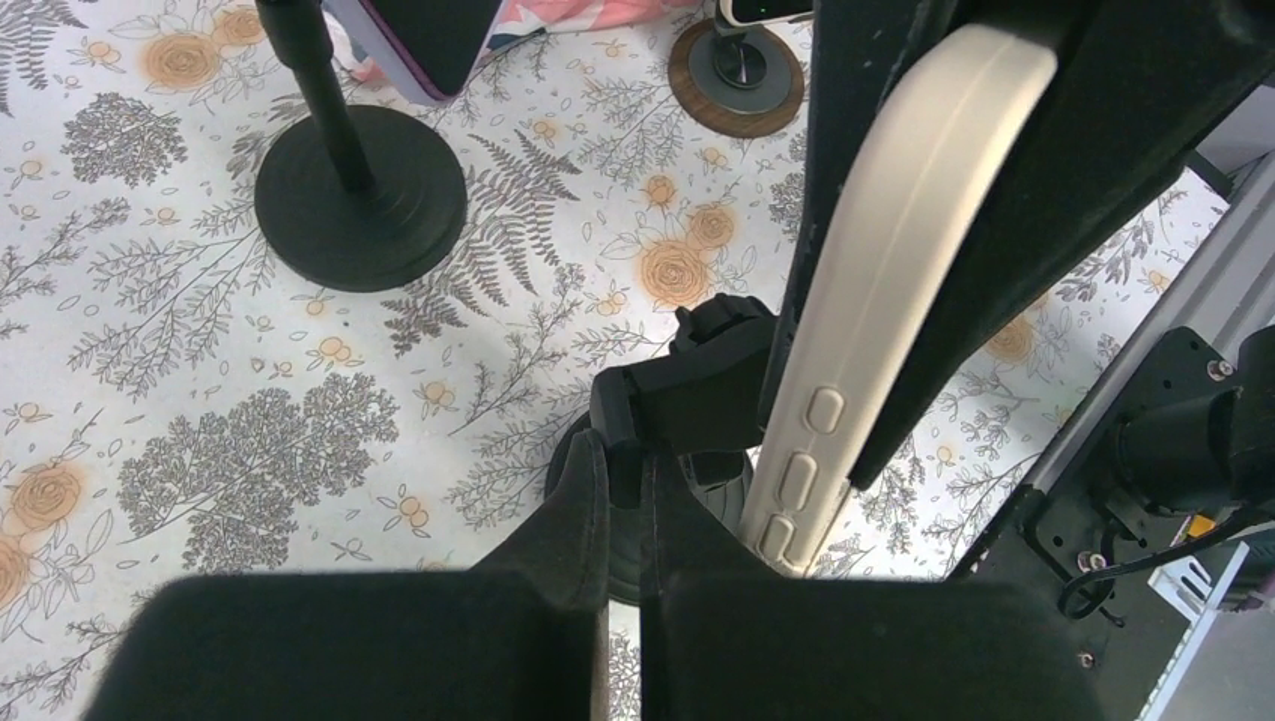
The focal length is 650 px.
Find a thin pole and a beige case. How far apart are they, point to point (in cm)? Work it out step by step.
Thin pole: at (302, 33), depth ≈ 23.6 cm
Beige case: at (963, 98), depth ≈ 5.8 cm
Difference across the image ≈ 18.3 cm
Depth difference = 23.6 − 5.8 = 17.8 cm
Total distance = √(difference across the image² + depth difference²) = √(18.3² + 17.8²) = 25.5 cm
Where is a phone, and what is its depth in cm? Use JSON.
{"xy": [423, 38], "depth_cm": 20.9}
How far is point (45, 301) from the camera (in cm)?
32.4
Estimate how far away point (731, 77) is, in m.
0.423
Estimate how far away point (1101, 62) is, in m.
0.065
